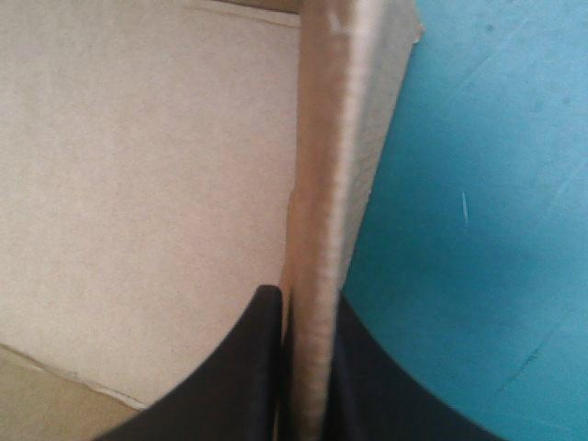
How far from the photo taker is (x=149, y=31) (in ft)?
0.498

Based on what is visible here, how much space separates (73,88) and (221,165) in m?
0.063

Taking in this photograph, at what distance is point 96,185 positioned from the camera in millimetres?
171

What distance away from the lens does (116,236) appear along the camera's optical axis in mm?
172

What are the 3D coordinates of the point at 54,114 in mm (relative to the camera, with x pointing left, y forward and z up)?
(88, 170, 31)

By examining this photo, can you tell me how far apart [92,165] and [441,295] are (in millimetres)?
133

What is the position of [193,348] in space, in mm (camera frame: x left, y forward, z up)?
(37, 171, -56)

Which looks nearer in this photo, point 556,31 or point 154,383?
point 556,31

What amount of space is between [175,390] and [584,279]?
0.405ft

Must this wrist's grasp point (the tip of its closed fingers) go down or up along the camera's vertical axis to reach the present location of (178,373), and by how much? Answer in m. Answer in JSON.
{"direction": "down", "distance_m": 0.035}

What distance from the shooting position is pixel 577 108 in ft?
0.431

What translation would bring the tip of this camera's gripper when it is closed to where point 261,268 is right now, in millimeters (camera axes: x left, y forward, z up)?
(12, 35, 8)

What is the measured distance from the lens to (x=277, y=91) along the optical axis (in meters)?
0.143

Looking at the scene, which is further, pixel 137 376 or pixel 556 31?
pixel 137 376

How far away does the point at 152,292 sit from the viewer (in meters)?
0.172

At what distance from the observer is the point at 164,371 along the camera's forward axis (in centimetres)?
17.7

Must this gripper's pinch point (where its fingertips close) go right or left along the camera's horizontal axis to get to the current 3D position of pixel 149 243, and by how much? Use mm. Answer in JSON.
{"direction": "left", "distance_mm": 55}

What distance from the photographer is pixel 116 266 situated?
0.175 metres

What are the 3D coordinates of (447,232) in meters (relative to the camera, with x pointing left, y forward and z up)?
(-0.050, 0.147, -0.011)

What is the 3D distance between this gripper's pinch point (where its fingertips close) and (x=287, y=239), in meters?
0.035

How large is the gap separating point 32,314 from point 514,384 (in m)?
0.186

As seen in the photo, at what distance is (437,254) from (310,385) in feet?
0.251

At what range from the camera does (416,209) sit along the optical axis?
149 mm

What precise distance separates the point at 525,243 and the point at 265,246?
8.2 centimetres
